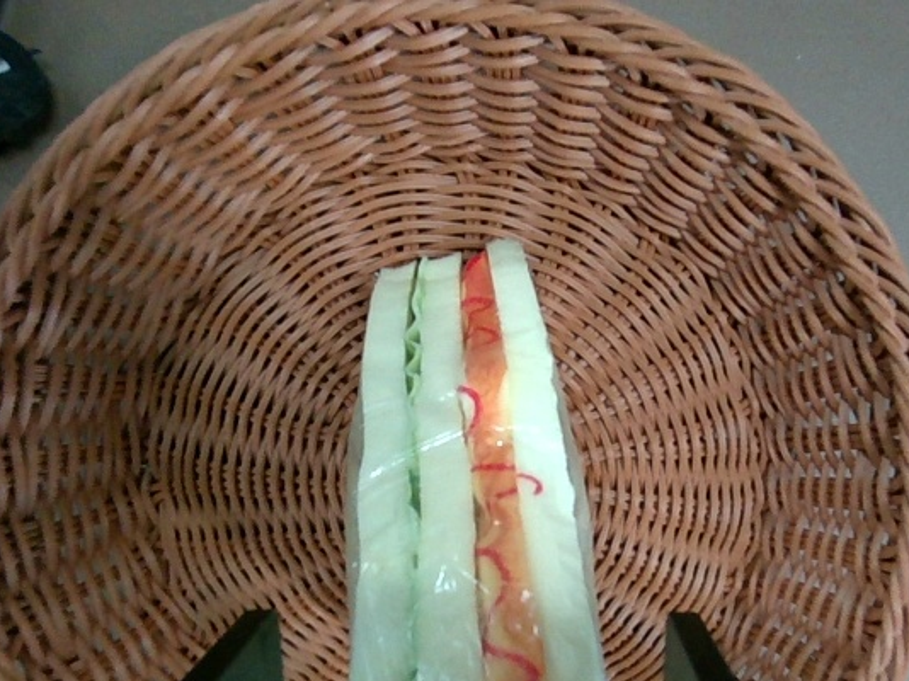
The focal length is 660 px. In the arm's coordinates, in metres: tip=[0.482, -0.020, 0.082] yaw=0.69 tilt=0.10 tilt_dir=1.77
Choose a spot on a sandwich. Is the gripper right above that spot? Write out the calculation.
Sandwich: at (472, 543)
Where the gripper would land: (478, 629)
Offset right in the picture ≈ -0.001 m
Offset up in the picture ≈ 0.027 m
Picture right, in the arm's axes = (cos(yaw), sin(yaw)) = (cos(0.69), sin(0.69)) = (0.771, 0.637)
Picture up, in the arm's axes = (-sin(yaw), cos(yaw)) = (-0.637, 0.771)
Move = offset right × picture right + offset up × picture up = -0.001 × (0.771, 0.637) + 0.027 × (-0.637, 0.771) = (-0.018, 0.020) m
New position = tip + move = (0.482, -0.020) + (-0.018, 0.020) = (0.464, 0.000) m
Distance to move = √((-0.018)² + 0.020²) = 0.027 m
Lined up (within 0.02 m)? 0.027 ≥ 0.02, so no
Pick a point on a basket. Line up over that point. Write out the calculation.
Basket: at (182, 339)
Where the gripper would land: (478, 629)
Offset right in the picture ≈ -0.100 m
Offset up in the picture ≈ 0.075 m
Picture right, in the arm's axes = (cos(yaw), sin(yaw)) = (cos(0.69), sin(0.69)) = (0.771, 0.637)
Picture up, in the arm's axes = (-sin(yaw), cos(yaw)) = (-0.637, 0.771)
Move = offset right × picture right + offset up × picture up = -0.100 × (0.771, 0.637) + 0.075 × (-0.637, 0.771) = (-0.125, -0.006) m
New position = tip + move = (0.482, -0.020) + (-0.125, -0.006) = (0.357, -0.026) m
Distance to move = √((-0.125)² + (-0.006)²) = 0.125 m
Lined up to begin with (within 0.02 m)? 0.125 ≥ 0.02, so no
